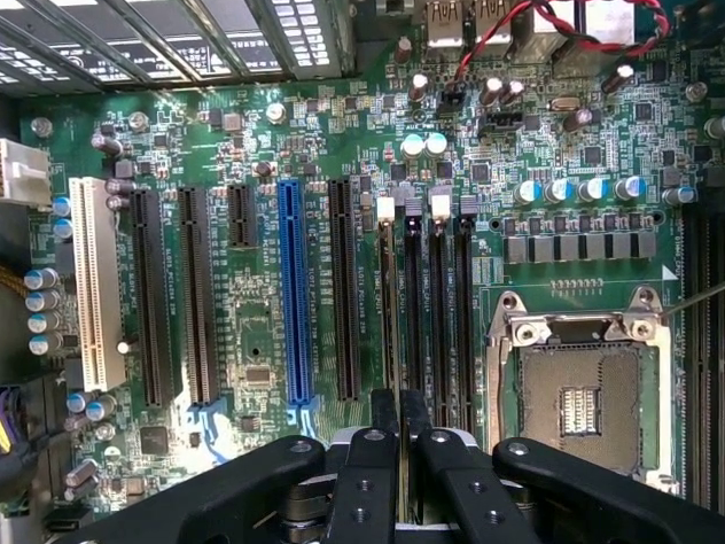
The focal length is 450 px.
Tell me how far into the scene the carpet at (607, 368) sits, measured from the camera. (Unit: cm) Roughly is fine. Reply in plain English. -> This photo doesn't show any carpet.
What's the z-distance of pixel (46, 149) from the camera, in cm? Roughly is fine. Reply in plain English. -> Seen from the camera, pixel (46, 149) lies at a depth of 19 centimeters.
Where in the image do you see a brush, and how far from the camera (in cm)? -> The camera can't see the brush from here.
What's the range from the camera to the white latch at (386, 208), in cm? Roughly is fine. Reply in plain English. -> The depth of the white latch at (386, 208) is 17 centimeters.
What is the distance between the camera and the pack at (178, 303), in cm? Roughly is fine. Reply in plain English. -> I can't see the pack here.
